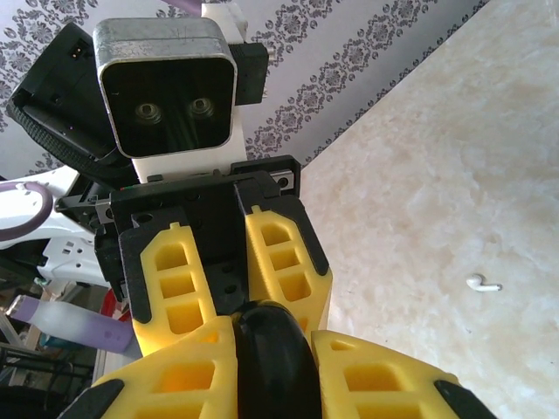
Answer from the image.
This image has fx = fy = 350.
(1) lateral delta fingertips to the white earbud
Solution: Right by 22.2 centimetres.
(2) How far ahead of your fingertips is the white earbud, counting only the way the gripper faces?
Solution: Around 24.3 centimetres.
